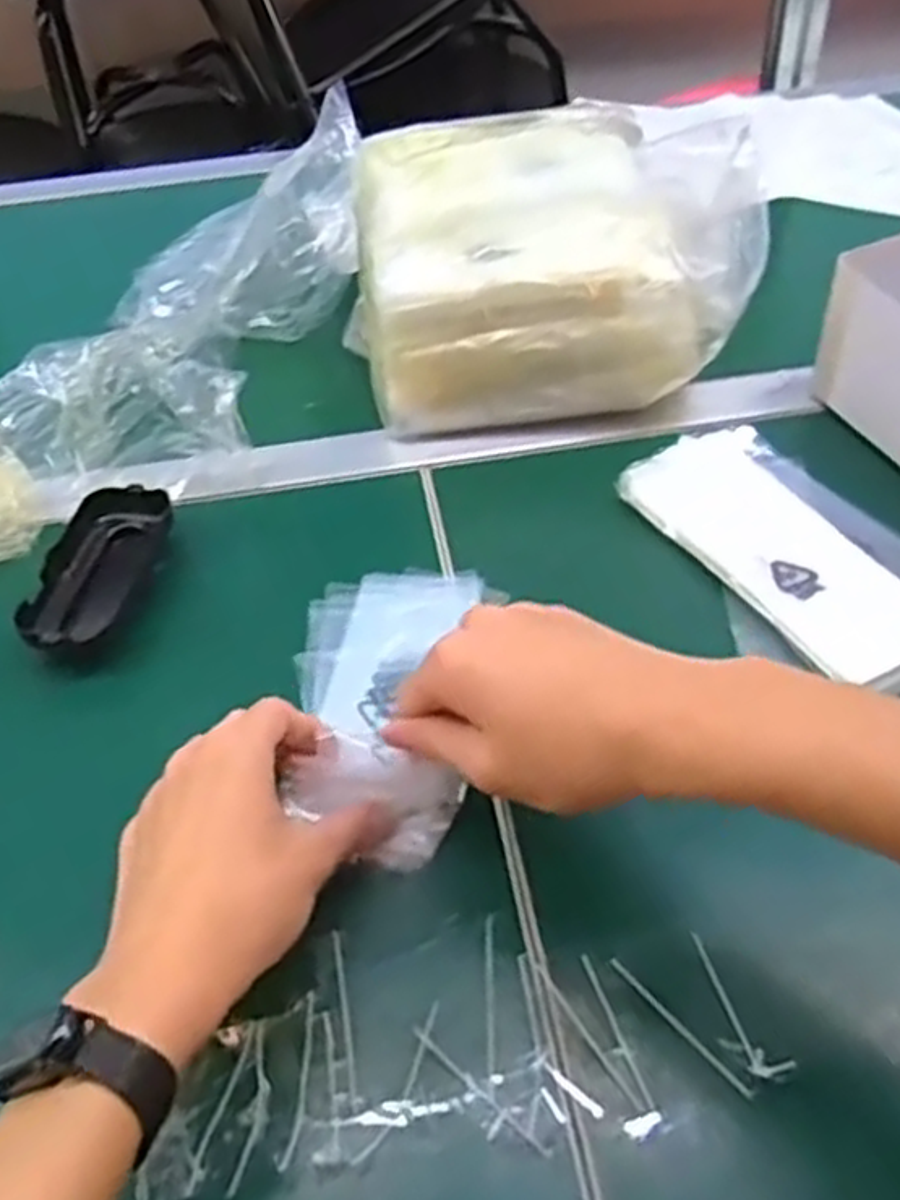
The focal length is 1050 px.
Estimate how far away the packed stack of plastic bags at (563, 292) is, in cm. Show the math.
Edge pixels: (357, 255), (768, 255)
Actual size ~ 27.1 cm
Apparent size = 768 - 357 = 411 px
Depth = focal length * actual size / apparent size = 1050 * 27.1 / 411 = 69.2 cm
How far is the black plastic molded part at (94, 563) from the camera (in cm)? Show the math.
Edge pixels: (143, 487), (49, 656)
Actual size ~ 10.2 cm
Apparent size = sqrt((143 - 49)**2 + (656 - 487)**2) = 193 px
Depth = focal length * actual size / apparent size = 1050 * 10.2 / 193 = 55.5 cm
